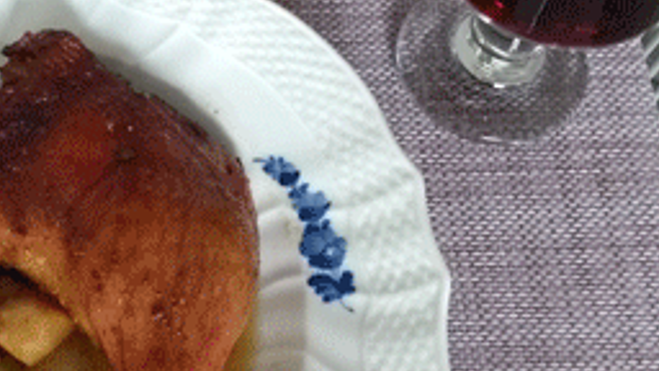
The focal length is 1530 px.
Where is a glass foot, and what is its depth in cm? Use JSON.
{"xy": [485, 73], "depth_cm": 43.6}
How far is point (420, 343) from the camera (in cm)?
36.2
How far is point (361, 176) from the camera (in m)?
0.385
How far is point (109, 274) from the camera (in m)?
0.367
